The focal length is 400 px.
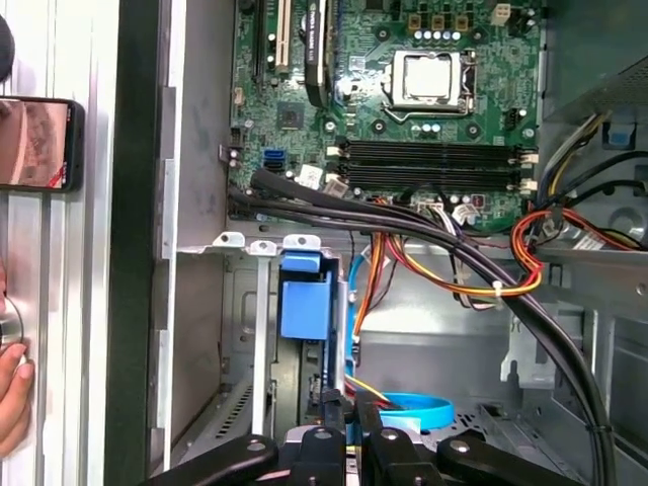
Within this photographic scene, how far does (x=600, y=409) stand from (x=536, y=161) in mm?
177

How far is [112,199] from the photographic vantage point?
0.561 ft

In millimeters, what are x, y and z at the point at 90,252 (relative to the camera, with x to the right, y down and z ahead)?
(-207, 4, 352)

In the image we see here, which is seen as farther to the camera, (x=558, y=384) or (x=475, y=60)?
(x=475, y=60)

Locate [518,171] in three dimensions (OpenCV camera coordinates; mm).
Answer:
(146, -58, 300)

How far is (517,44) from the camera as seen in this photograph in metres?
0.314

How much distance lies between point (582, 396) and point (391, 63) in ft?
0.864

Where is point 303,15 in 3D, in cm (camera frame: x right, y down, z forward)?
(-1.7, -18.6, 31.9)

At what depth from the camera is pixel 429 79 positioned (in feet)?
1.026

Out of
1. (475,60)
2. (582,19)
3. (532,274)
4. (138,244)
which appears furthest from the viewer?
(475,60)

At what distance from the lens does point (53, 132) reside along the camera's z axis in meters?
0.336

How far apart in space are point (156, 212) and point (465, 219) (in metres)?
0.229

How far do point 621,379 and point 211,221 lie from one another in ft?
1.005

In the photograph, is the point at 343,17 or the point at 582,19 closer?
the point at 582,19

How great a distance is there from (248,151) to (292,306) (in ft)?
0.596

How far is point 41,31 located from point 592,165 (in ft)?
1.588

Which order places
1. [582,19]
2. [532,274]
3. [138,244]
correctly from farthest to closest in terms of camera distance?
[582,19], [532,274], [138,244]

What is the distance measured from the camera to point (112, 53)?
1.141 ft

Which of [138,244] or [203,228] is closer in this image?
[138,244]

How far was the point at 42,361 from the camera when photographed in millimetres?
355

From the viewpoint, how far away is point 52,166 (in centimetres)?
33.7

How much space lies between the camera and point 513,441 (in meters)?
0.280

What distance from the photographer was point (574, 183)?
29.8 cm
